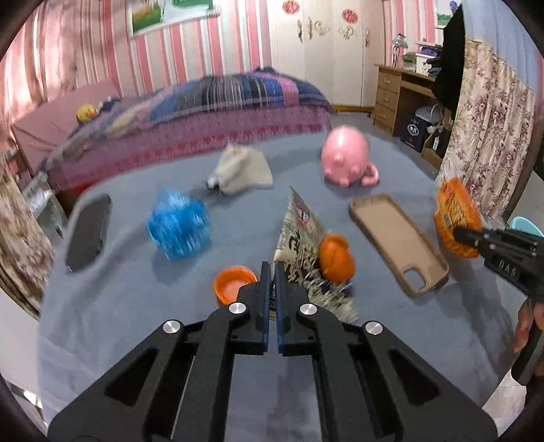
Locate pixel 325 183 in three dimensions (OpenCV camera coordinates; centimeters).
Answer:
(8.2, -5.1, 31.3)

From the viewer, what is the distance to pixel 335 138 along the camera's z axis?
291 millimetres

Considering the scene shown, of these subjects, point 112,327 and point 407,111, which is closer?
point 112,327

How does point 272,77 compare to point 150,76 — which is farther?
point 150,76

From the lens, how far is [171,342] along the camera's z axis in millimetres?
56

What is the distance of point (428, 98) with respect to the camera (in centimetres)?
134.4

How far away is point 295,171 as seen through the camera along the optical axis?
0.337 meters

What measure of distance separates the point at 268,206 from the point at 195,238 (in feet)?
0.349

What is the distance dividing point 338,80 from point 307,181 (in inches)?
101.03

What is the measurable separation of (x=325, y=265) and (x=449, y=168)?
36.58 inches

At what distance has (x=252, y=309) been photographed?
0.266 ft

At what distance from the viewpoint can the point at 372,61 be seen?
6.395 feet

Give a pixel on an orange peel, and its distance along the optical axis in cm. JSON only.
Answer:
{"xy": [335, 253], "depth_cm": 16.5}

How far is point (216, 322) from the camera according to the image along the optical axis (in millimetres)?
68

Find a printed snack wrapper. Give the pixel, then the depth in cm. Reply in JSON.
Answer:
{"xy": [299, 234], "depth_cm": 16.2}

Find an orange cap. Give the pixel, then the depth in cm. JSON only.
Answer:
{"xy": [233, 284], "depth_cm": 19.6}

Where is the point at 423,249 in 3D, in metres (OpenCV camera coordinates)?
(0.183, 0.040, 0.204)

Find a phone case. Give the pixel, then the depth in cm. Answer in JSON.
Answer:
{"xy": [397, 243], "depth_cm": 21.5}

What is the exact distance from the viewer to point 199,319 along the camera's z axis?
0.554 ft

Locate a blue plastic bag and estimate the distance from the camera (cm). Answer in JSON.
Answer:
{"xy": [179, 227], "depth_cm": 21.1}

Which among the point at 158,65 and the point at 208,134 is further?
the point at 158,65

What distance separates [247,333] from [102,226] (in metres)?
0.313
